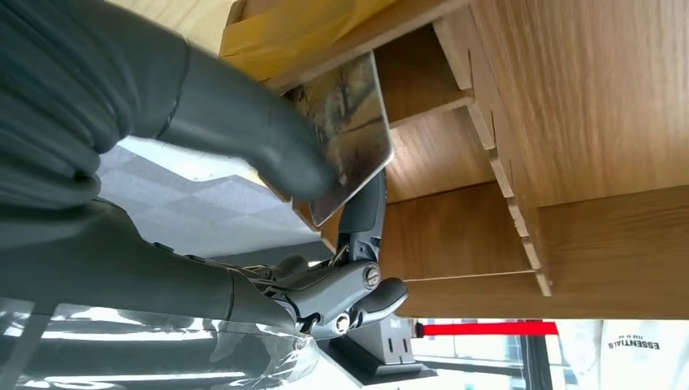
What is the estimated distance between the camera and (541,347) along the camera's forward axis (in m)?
2.977

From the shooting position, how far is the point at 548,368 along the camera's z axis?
2899 millimetres

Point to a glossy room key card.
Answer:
(352, 130)

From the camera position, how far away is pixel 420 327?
1.590 m
